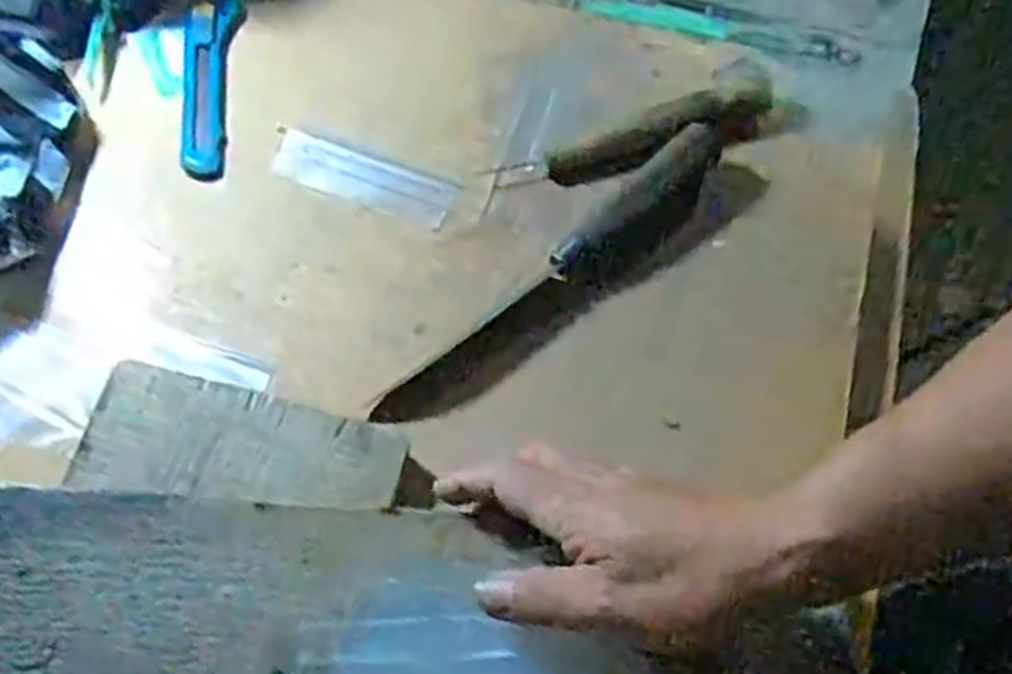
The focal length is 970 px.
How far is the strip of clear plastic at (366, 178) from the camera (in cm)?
58.2
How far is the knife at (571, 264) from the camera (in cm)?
54.0
